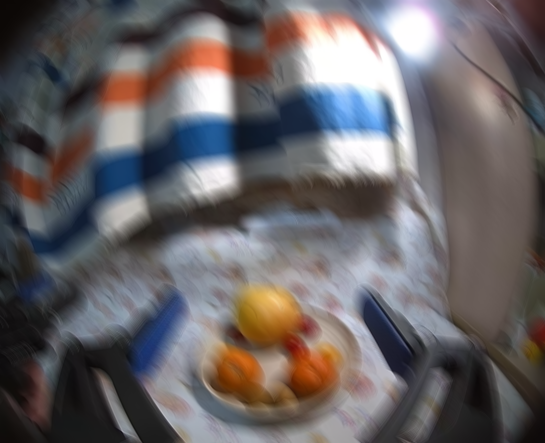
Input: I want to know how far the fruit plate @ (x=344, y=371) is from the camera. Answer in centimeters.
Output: I'd estimate 18.2 centimetres.
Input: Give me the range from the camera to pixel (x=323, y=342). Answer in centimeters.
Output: I'd say 24.4 centimetres.
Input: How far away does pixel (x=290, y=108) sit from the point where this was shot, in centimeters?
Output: 23.3 centimetres or so.
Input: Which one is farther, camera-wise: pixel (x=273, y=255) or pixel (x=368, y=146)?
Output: Pixel (x=273, y=255) lies farther out.
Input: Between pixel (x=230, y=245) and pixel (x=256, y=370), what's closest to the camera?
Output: Pixel (x=256, y=370) is the nearer one.
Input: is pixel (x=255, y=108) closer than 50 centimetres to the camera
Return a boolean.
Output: true
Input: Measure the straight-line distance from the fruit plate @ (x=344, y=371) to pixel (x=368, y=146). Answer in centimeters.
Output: It's about 26.6 centimetres.
